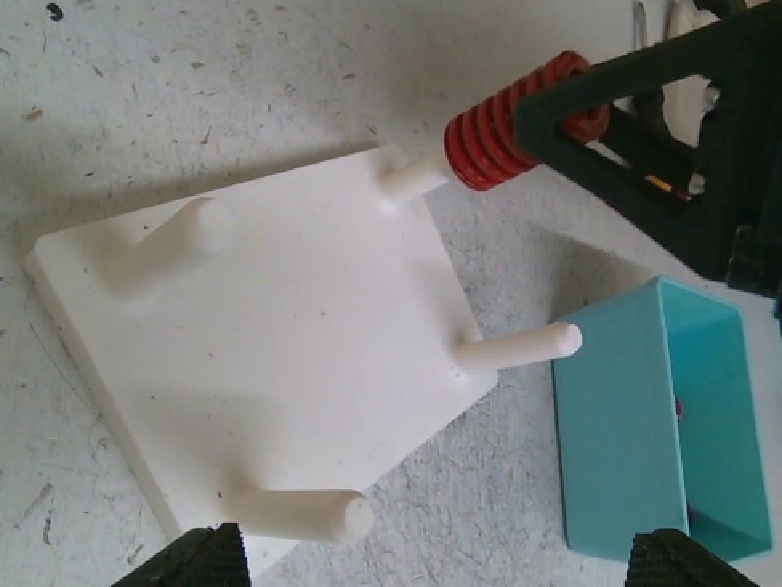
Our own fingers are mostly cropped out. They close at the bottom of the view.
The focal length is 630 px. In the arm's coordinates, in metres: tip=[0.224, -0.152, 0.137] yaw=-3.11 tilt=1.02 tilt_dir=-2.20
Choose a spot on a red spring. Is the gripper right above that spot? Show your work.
Red spring: at (484, 156)
Going straight down, the gripper lands at: (137, 548)
Offset right in the image ≈ 0.068 m
Offset up in the image ≈ 0.125 m
Image right, in the arm's axes = (cos(yaw), sin(yaw)) = (cos(-3.11), sin(-3.11)) = (-1.000, -0.032)
Image up, in the arm's axes = (-sin(yaw), cos(yaw)) = (0.032, -1.000)
Move = offset right * image right + offset up * image up = 0.068 * (-1.000, -0.032) + 0.125 * (0.032, -1.000) = (-0.064, -0.127) m
Goal = tip + move = (0.224, -0.152) + (-0.064, -0.127) = (0.160, -0.279) m
Length of the move = sqrt((-0.064)^2 + (-0.127)^2) = 0.142 m
Lined up (within 0.02 m)? 0.142 >= 0.02, so no
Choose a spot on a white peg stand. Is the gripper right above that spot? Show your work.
White peg stand: at (271, 336)
Going straight down, the gripper lands at: (137, 548)
Offset right in the image ≈ 0.030 m
Offset up in the image ≈ 0.070 m
Image right, in the arm's axes = (cos(yaw), sin(yaw)) = (cos(-3.11), sin(-3.11)) = (-1.000, -0.032)
Image up, in the arm's axes = (-sin(yaw), cos(yaw)) = (0.032, -1.000)
Move = offset right * image right + offset up * image up = 0.030 * (-1.000, -0.032) + 0.070 * (0.032, -1.000) = (-0.028, -0.071) m
Goal = tip + move = (0.224, -0.152) + (-0.028, -0.071) = (0.196, -0.223) m
Length of the move = sqrt((-0.028)^2 + (-0.071)^2) = 0.076 m
Lined up (within 0.02 m)? 0.076 >= 0.02, so no
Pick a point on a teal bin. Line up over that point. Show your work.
Teal bin: at (644, 469)
Going straight down, the gripper lands at: (137, 548)
Offset right in the image ≈ 0.212 m
Offset up in the image ≈ 0.033 m
Image right, in the arm's axes = (cos(yaw), sin(yaw)) = (cos(-3.11), sin(-3.11)) = (-1.000, -0.032)
Image up, in the arm's axes = (-sin(yaw), cos(yaw)) = (0.032, -1.000)
Move = offset right * image right + offset up * image up = 0.212 * (-1.000, -0.032) + 0.033 * (0.032, -1.000) = (-0.211, -0.040) m
Goal = tip + move = (0.224, -0.152) + (-0.211, -0.040) = (0.013, -0.192) m
Length of the move = sqrt((-0.211)^2 + (-0.040)^2) = 0.215 m
Lined up before the move (within 0.02 m)? 0.215 >= 0.02, so no
